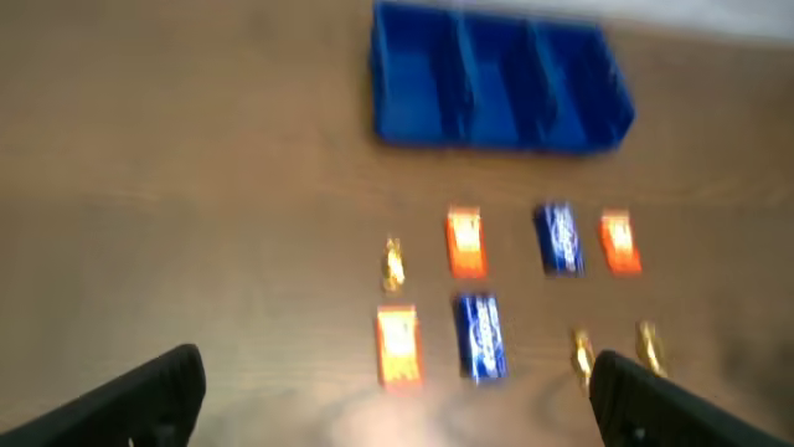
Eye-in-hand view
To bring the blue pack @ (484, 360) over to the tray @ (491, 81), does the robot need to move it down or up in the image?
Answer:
up
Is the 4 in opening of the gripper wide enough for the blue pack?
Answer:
Yes
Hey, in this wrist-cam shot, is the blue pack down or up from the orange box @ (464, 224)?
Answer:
down
